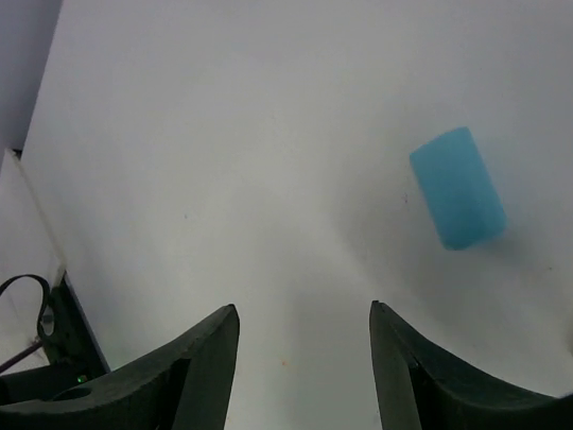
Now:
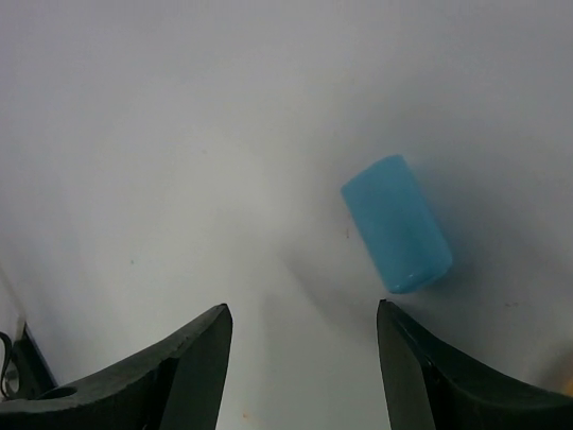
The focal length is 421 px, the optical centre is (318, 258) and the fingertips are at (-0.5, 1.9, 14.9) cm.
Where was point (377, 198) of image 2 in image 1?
[444, 163]
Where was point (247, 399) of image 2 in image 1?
[288, 348]
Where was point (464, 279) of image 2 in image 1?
[512, 241]
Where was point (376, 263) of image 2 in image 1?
[435, 223]
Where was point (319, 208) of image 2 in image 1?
[384, 174]
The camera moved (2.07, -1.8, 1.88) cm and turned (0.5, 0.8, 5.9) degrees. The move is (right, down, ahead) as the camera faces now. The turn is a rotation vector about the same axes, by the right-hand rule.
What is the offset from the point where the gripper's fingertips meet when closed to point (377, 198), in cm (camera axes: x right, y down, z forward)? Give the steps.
In image 1: (444, 163)
Lens distortion: small
Without the rotation = (444, 163) rotated by (-0.5, -0.8, -5.9) degrees = (427, 155)
Parallax in x = 427 - 377 = 50 px
Pixels from centre = 427 - 318 = 109 px
Depth = (focal length · move right - pixels from centre · move ahead) / parallax = (421 · 2.07 - 109 · 1.88) / 50 = (871.47 - 204.92) / 50 = 666.55 / 50 = 13.3 cm
Right of the camera = (x - centre x) · depth / focal length = (377 - 318) · 13.3 / 421 = 1.9 cm
Down from the camera = (y - centre y) · depth / focal length = (198 - 258) · 13.3 / 421 = -1.9 cm
From the fingertips = (right, down, depth) - fingertips = (1.9, -1.9, 13.3) - (-0.5, 1.9, 14.9) = (2.4, -3.8, -1.6) cm
If I closed now, would that point be between the fingertips? no
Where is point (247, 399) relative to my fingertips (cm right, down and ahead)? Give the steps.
In image 1: (288, 348)
Lens distortion: small
Without the rotation = (288, 348) rotated by (-0.5, -0.8, -5.9) degrees = (292, 355)
Parallax in x = 292 - 247 = 45 px
Pixels from centre = 292 - 318 = -26 px
Depth = (focal length · move right - pixels from centre · move ahead) / parallax = (421 · 2.07 - (-26) · 1.88) / 45 = (871.47 - (-48.88)) / 45 = 920.35 / 45 = 20.5 cm
Right of the camera = (x - centre x) · depth / focal length = (247 - 318) · 20.5 / 421 = -3.5 cm
Down from the camera = (y - centre y) · depth / focal length = (399 - 258) · 20.5 / 421 = 6.9 cm
From the fingertips = (right, down, depth) - fingertips = (-3.5, 6.9, 20.5) - (-0.5, 1.9, 14.9) = (-3.0, 5.0, 5.6) cm
If I closed now, would that point be between the fingertips? no
